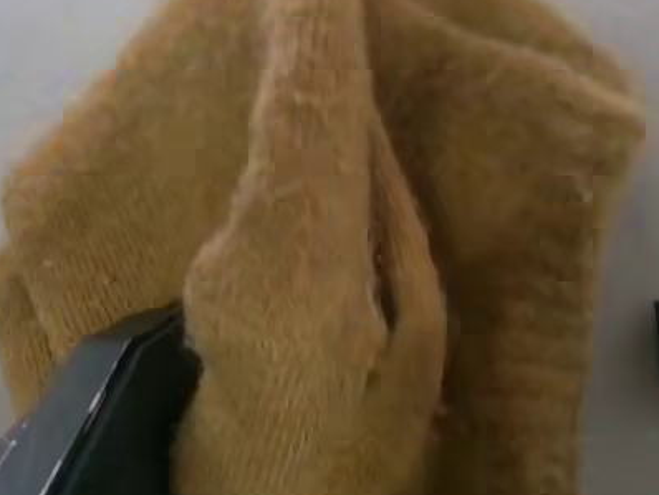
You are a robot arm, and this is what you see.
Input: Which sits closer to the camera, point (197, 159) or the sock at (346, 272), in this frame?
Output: sock at (346, 272)
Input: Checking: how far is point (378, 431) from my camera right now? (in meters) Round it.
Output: 0.07
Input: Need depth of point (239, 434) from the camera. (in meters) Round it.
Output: 0.07
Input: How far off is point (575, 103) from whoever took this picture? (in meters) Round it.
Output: 0.08
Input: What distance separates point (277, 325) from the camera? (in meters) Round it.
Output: 0.07
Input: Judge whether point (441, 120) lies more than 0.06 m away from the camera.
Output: yes
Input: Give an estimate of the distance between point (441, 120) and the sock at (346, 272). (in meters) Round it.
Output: 0.03
